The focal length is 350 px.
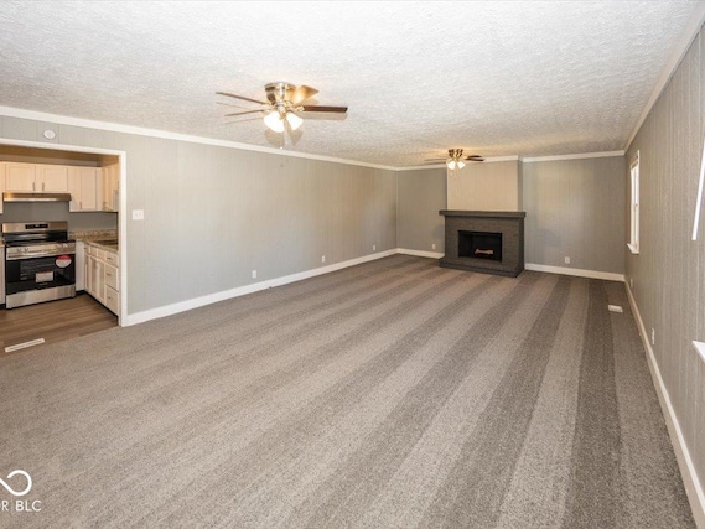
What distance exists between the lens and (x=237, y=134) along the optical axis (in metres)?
4.82

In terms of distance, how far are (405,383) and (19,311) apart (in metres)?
5.63

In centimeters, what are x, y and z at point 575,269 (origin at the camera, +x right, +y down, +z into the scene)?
(448, 10, 723)

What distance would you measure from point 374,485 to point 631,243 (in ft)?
17.9

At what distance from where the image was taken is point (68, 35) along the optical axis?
6.48ft

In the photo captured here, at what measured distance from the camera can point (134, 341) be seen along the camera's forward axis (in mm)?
3863

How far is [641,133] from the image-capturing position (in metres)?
4.15

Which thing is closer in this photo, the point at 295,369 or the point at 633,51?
the point at 633,51

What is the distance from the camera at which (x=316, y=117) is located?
3.93m

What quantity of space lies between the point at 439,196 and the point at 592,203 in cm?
328

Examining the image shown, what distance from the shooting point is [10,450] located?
2.09 meters

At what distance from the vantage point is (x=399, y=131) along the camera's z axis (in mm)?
4799

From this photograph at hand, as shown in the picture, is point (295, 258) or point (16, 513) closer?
point (16, 513)

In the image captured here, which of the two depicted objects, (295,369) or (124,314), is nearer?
(295,369)

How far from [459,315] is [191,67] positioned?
4.00 m

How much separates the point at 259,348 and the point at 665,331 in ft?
11.4

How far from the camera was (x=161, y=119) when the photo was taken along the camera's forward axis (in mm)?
3936

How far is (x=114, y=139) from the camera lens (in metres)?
4.13

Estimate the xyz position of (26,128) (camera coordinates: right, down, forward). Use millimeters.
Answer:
(-3311, -1382, 3434)

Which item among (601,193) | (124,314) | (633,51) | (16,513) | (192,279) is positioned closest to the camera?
(16,513)

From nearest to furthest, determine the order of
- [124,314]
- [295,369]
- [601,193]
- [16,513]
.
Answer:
[16,513] → [295,369] → [124,314] → [601,193]

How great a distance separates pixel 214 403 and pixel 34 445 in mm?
1084

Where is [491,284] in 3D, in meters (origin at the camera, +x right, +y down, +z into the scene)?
(2.51, 0.36, 6.48)
